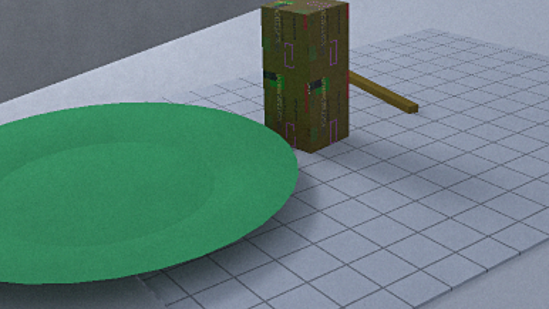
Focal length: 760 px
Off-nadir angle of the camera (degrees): 66 degrees
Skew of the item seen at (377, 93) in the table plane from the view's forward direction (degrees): 26 degrees
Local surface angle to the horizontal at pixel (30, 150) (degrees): 18 degrees
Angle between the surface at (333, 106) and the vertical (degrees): 0 degrees
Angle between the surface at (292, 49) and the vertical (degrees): 0 degrees
